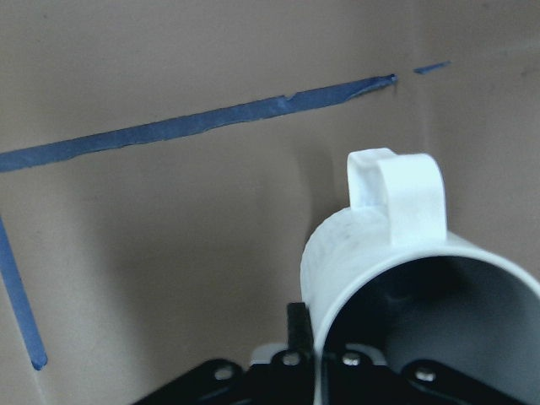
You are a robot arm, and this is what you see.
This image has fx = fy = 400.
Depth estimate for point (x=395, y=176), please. I'd say 14.4 cm.
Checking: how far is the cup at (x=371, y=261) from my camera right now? About 14.3 cm.
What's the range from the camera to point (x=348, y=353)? Approximately 11.4 cm.
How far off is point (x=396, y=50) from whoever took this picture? Roughly 21.1 cm.
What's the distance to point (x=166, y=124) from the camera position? Point (x=166, y=124) sits about 21.2 cm away.
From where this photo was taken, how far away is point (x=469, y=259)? I'd say 19.1 cm.
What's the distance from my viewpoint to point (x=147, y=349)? Looks like 23.5 cm.
